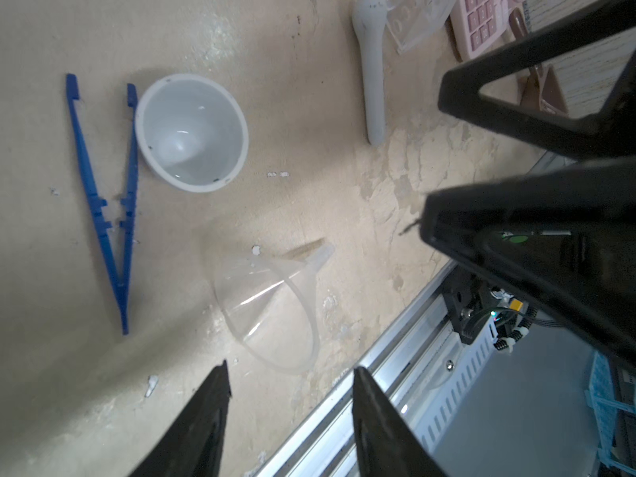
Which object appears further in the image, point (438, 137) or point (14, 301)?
point (438, 137)

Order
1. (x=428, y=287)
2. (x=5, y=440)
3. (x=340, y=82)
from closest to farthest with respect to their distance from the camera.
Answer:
1. (x=5, y=440)
2. (x=340, y=82)
3. (x=428, y=287)

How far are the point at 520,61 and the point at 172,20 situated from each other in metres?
0.159

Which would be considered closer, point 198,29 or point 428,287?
point 198,29

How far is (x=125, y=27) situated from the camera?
0.117 m

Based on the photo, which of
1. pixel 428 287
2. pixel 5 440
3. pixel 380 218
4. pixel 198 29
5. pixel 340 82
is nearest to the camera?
pixel 5 440

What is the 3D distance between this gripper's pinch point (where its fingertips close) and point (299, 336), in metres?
0.084

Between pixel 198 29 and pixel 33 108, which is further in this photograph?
pixel 198 29

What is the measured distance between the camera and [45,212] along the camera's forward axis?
10.1 cm

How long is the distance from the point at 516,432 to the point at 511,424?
0.018 meters

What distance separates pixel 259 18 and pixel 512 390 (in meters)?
0.457

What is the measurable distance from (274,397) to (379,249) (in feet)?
0.417

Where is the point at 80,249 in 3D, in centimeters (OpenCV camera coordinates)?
(-10.6, 0.5, 10.8)

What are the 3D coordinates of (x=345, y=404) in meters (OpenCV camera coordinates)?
(0.019, 0.114, 0.203)

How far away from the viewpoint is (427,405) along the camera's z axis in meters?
0.262

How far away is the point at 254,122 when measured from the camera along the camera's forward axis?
6.21 inches

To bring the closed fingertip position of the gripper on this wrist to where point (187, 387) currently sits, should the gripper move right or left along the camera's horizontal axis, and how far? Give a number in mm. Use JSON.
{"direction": "left", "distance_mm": 58}

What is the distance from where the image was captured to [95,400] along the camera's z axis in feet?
0.368

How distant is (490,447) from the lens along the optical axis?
331 millimetres

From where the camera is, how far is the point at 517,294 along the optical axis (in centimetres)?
7.5

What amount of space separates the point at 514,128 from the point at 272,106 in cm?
12.5

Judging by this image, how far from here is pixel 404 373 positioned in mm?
244

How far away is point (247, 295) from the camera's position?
0.511ft

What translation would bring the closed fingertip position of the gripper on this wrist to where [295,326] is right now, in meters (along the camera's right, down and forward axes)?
(-0.005, 0.006, 0.081)

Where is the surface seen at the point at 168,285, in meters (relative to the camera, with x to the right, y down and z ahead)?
(-0.077, 0.022, 0.130)

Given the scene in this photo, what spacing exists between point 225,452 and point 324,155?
182 millimetres

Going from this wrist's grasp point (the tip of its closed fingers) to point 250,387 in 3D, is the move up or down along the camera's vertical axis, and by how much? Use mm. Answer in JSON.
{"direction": "down", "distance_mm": 35}
